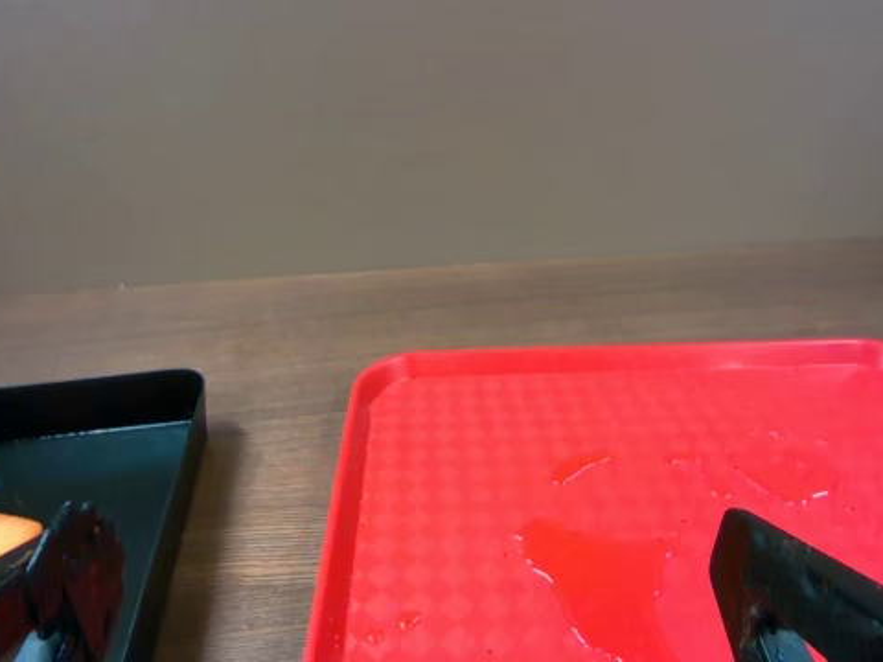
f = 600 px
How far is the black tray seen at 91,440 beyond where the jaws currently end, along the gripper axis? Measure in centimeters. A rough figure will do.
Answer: 25 centimeters.
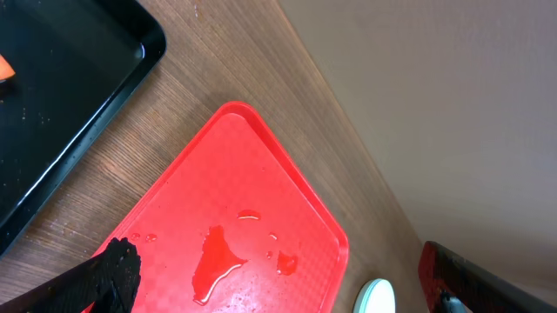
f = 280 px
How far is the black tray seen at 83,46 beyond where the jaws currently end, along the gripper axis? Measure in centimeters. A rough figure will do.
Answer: 21 centimeters.
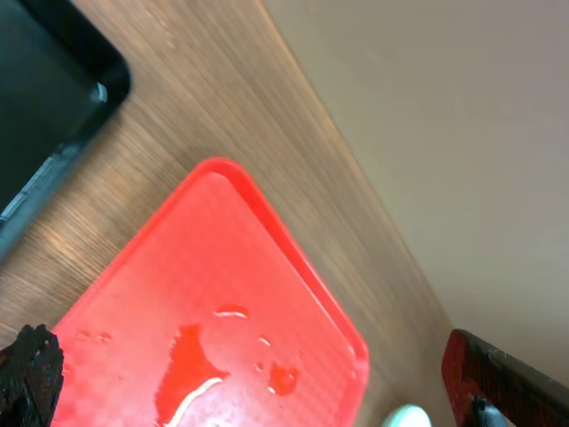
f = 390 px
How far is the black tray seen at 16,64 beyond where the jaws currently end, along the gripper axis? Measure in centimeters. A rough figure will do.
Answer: 23 centimeters.
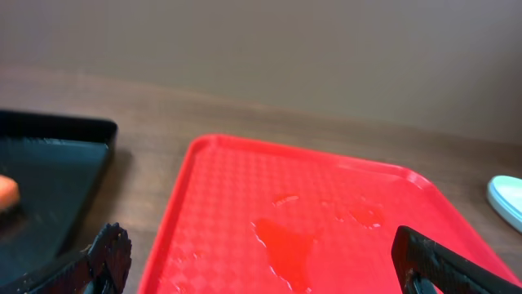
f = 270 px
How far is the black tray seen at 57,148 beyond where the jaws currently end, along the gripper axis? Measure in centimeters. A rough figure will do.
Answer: 23 centimeters.
